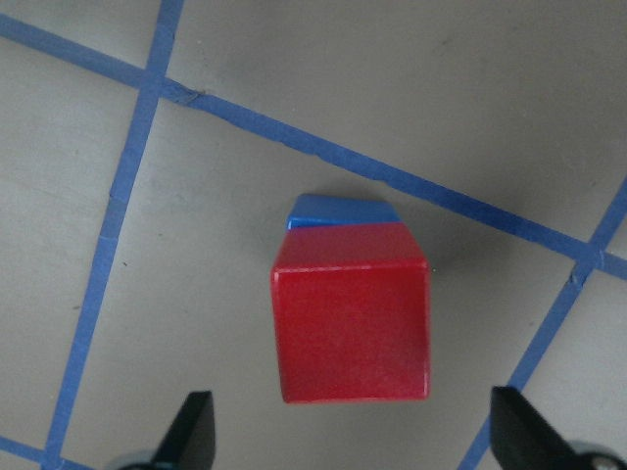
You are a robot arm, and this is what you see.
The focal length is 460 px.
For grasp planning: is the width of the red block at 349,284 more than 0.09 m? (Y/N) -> N
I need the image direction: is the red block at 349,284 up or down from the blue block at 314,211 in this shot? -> down
